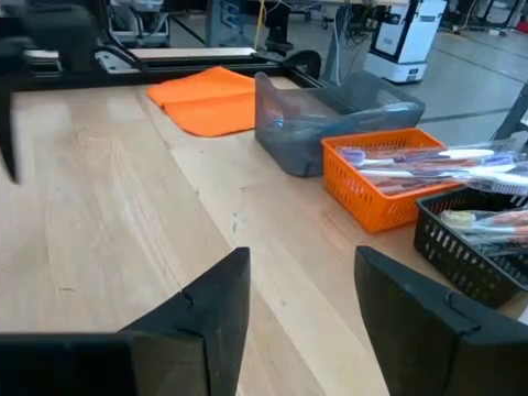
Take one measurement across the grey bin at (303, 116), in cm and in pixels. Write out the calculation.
Physical span ≈ 20.6 cm
Edge pixels: (255, 125), (416, 123)
Apparent span = √((416 − 255)² + (125 − 123)²) = 161 px
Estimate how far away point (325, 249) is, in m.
0.342
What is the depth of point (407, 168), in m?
0.376
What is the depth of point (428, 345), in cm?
6.6
